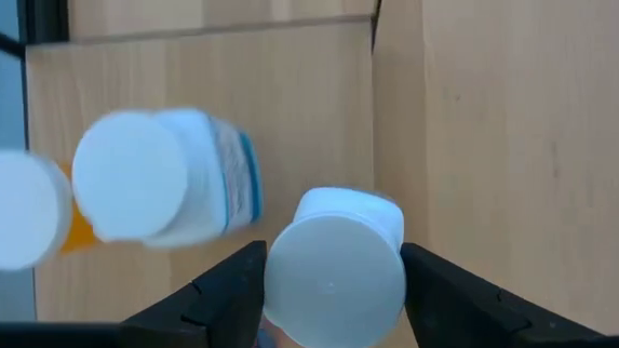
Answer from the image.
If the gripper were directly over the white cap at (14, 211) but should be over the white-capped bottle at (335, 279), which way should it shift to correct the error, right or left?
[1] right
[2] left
1
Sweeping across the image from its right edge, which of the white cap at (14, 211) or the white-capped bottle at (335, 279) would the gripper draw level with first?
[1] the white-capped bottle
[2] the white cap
1
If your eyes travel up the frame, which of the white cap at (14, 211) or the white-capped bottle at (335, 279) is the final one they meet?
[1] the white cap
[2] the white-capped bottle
1
